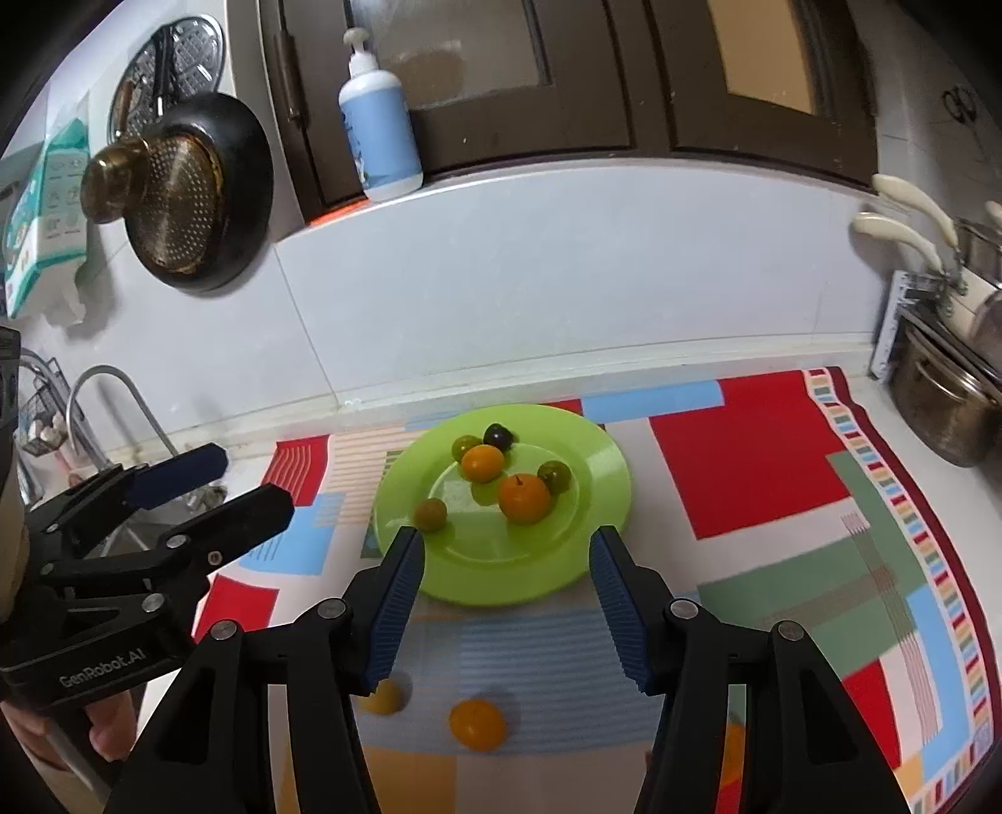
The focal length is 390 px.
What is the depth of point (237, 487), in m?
0.412
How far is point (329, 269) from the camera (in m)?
0.323
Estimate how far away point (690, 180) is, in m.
0.266
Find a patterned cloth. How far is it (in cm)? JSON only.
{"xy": [774, 507], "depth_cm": 26.6}
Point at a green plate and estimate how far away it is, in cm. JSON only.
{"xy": [481, 561], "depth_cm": 28.2}
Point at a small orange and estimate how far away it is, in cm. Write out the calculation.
Pixel: (481, 464)
Edges: (462, 457), (502, 470)
Apparent span = √((502 - 462)² + (470 - 457)²) = 42 px
Physical span ≈ 3.7 cm
Depth = focal length × physical span / apparent span = 390 × 3.7 / 42 = 34.4 cm
